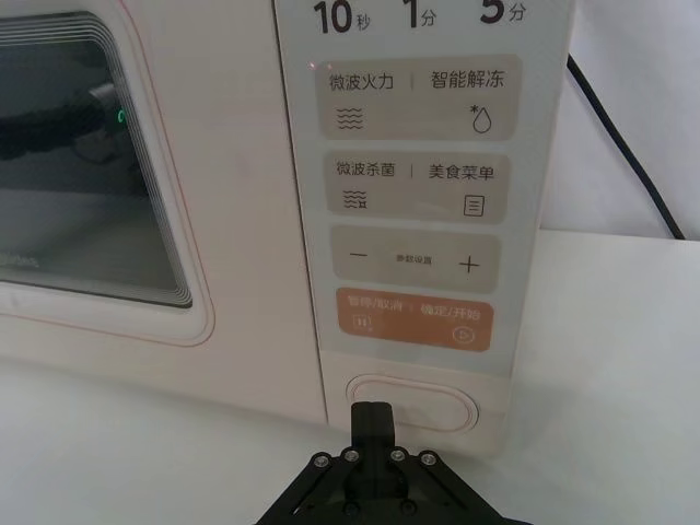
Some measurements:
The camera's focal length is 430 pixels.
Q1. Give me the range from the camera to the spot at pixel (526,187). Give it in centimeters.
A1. 12.7

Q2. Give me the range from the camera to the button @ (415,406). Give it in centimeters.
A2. 18.7

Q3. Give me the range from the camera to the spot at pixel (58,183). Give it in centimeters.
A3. 19.2

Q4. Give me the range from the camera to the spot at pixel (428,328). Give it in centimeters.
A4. 16.4

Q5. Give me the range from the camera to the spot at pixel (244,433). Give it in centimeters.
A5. 23.0

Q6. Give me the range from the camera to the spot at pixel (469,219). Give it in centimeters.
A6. 13.7

